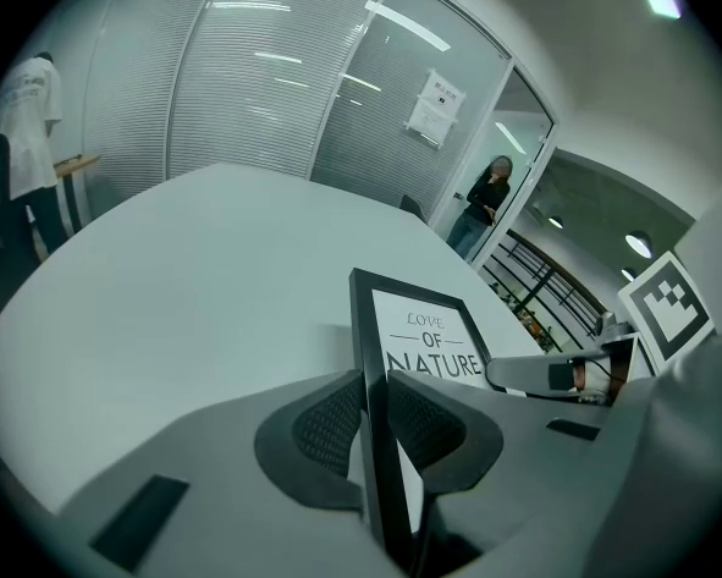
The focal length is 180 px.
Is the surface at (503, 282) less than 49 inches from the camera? nope
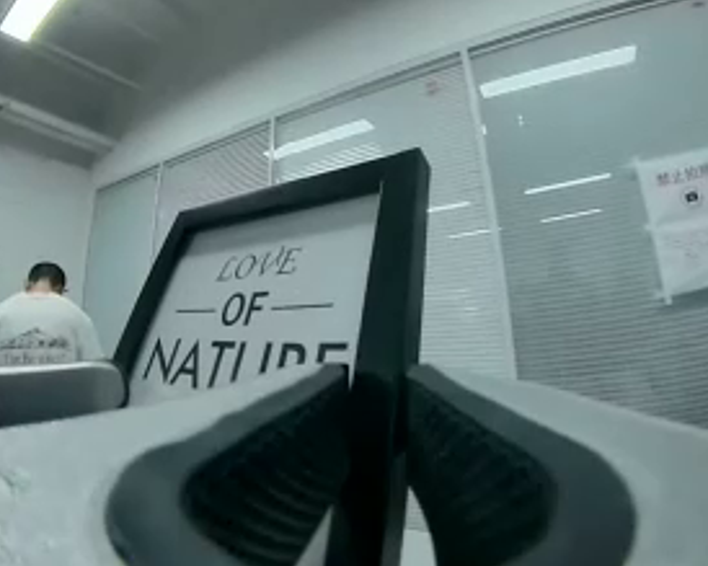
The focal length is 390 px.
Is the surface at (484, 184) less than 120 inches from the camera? yep
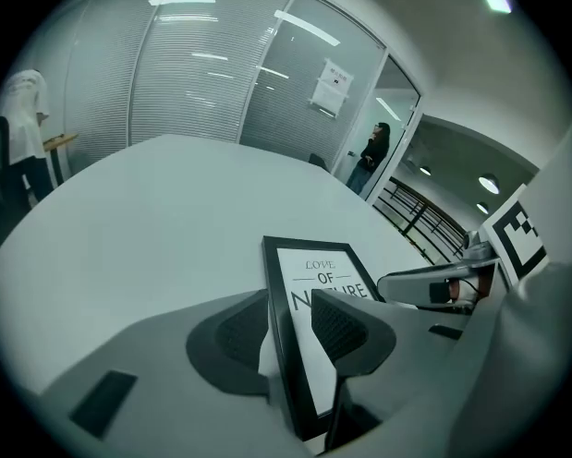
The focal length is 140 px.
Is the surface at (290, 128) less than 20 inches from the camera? nope
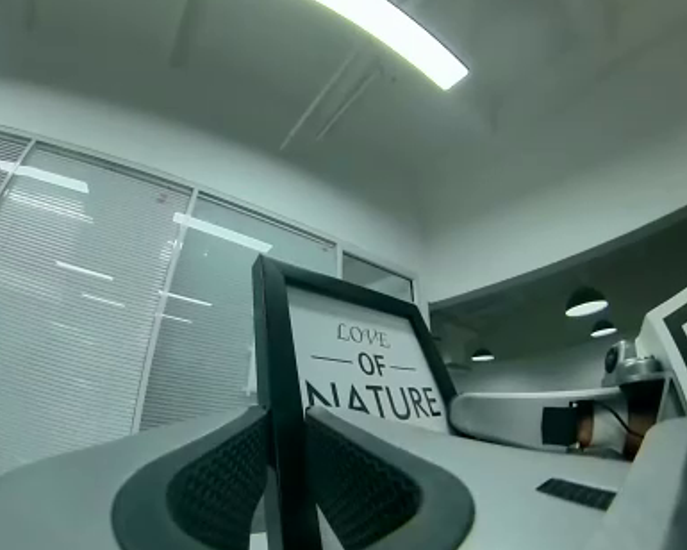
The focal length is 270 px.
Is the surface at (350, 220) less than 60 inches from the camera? nope
